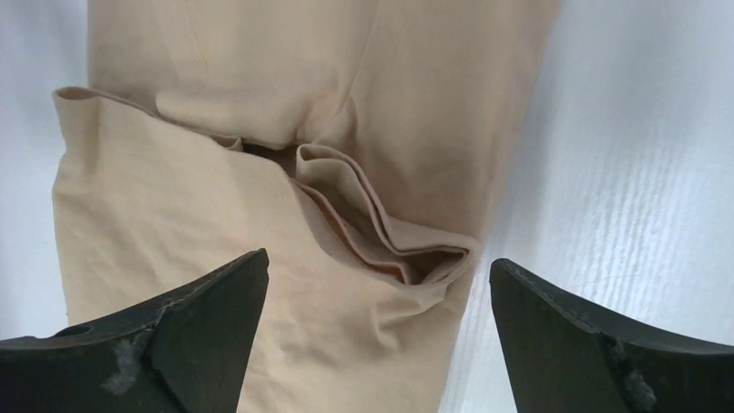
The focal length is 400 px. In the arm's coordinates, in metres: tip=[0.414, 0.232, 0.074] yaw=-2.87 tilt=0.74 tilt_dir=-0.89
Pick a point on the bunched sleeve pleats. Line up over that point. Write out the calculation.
Bunched sleeve pleats: at (397, 246)
Spot straight below the gripper: (400, 244)
Offset right in the picture ≈ 0.000 m
Offset up in the picture ≈ -0.001 m
Picture right, in the arm's axes = (cos(yaw), sin(yaw)) = (cos(-2.87), sin(-2.87)) = (-0.963, -0.268)
Picture up, in the arm's axes = (-sin(yaw), cos(yaw)) = (0.268, -0.963)
Move = offset right × picture right + offset up × picture up = 0.000 × (-0.963, -0.268) + (-0.001) × (0.268, -0.963) = (0.000, 0.001) m
New position = tip + move = (0.414, 0.232) + (0.000, 0.001) = (0.414, 0.233) m
Length of the move = √(0.000² + 0.001²) = 0.001 m
Lined up before the move (within 0.02 m)? 0.001 < 0.02, so yes
